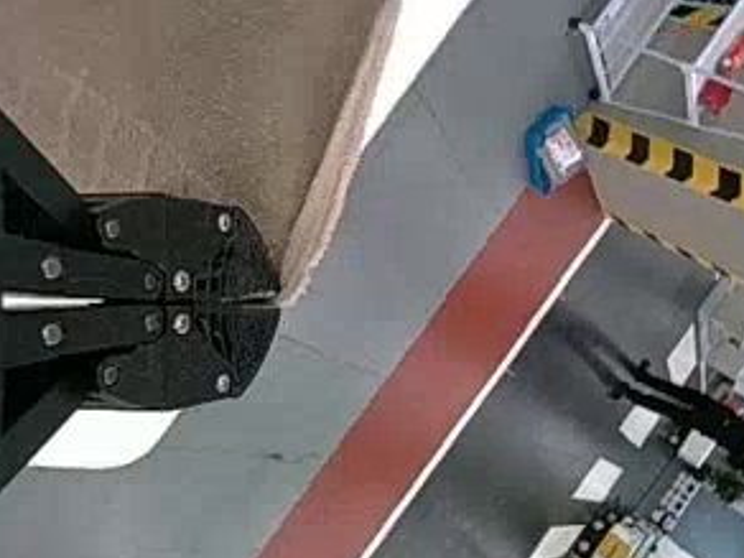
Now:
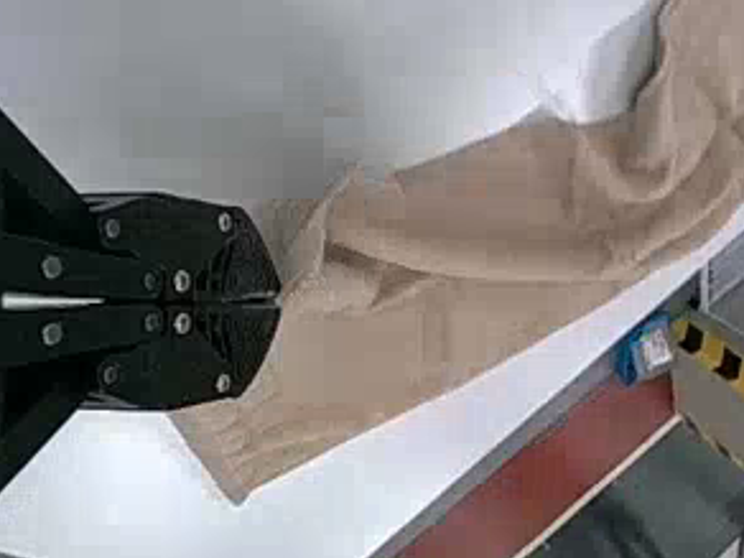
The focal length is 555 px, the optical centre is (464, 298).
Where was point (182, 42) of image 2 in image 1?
out of view
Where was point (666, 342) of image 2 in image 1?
[572, 141]
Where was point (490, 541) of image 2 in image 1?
[454, 378]
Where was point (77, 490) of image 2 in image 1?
out of view
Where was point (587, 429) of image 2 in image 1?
[518, 250]
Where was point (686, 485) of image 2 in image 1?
[632, 283]
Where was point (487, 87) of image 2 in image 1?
out of view
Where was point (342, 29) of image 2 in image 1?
out of view
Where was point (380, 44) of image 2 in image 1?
out of view
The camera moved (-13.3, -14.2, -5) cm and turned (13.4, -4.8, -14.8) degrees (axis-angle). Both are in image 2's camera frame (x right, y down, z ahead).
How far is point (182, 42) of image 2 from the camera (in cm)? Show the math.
Same point in image 1: out of view, so can't triangulate
Depth by eye ≈ 26.6 cm
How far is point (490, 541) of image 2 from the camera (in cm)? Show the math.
Same point in image 1: (454, 378)
Lens distortion: small
Without the rotation = (454, 378) rotated by (-13.4, 4.8, 14.8) degrees = (462, 517)
Shift in x = 462 − 490 = -28 px
Pixels from centre = 462 − 464 = -2 px
Depth = (focal length × move right − pixels from centre × move ahead) / shift = (555 × (-13.3) − (-2) × (-5)) / (-28) = (-7381.5 − 10) / (-28) = -7391.5 / (-28) = 264.0 cm
